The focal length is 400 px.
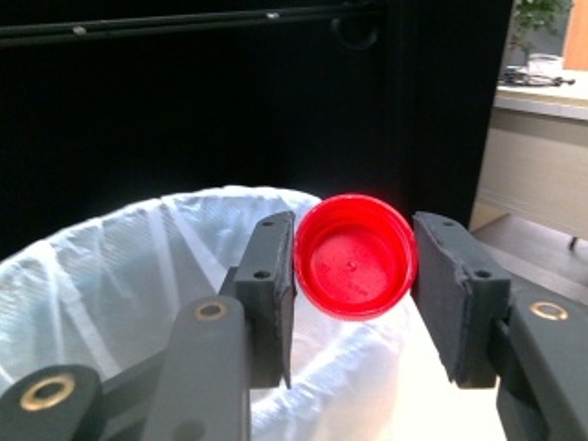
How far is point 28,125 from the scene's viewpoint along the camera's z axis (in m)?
1.085

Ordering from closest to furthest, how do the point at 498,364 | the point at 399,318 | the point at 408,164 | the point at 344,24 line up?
the point at 498,364 < the point at 399,318 < the point at 344,24 < the point at 408,164

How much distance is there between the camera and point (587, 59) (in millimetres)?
3150

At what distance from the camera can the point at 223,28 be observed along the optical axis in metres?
1.231

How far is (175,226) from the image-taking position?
337 millimetres

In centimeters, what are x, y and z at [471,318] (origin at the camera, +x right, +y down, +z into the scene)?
(3.3, 1.9, 7.3)

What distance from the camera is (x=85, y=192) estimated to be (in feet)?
3.972

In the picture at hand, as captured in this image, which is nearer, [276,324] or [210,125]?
[276,324]

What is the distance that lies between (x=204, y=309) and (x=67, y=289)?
0.266m

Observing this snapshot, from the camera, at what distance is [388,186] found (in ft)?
5.540

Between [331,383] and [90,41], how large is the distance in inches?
47.39

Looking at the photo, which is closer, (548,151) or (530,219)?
(548,151)

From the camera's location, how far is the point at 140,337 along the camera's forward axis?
1.127ft

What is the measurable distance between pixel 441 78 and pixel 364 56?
0.326 m

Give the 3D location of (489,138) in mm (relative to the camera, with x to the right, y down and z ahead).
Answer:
(843, -352, 1663)

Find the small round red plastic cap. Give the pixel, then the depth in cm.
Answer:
[353, 256], 11.2 cm

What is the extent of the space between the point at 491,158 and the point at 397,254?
1810 millimetres

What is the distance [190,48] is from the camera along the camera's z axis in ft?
3.950
